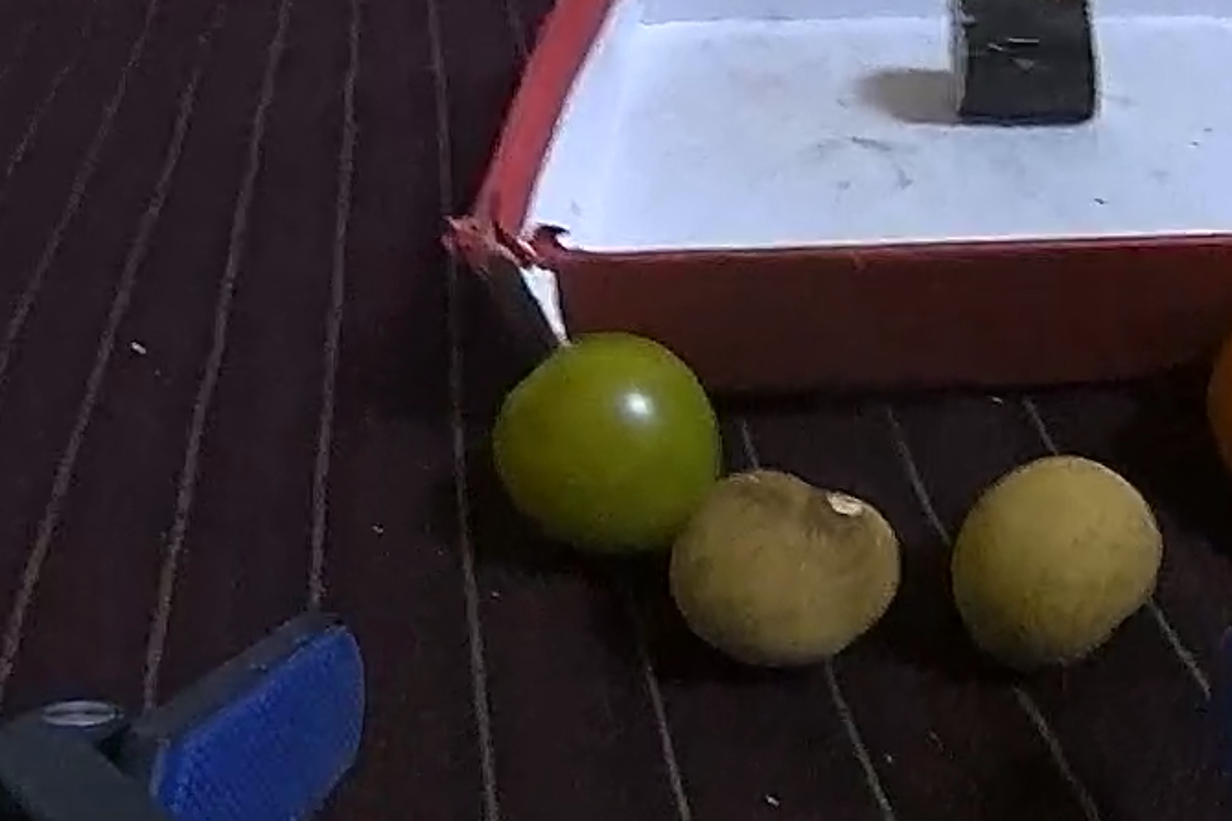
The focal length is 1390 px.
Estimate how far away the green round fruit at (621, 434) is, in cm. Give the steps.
Real span ≈ 3.2 cm
Endpoints: (534, 522), (688, 368)
Span in pixels = √((688 - 534)² + (522 - 368)²) = 218 px
Distance = focal length × real span / span in pixels = 1390 × 3.2 / 218 = 20.4 cm
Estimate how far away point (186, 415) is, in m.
0.241
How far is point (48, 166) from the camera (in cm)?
33.7
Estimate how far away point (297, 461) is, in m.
0.231
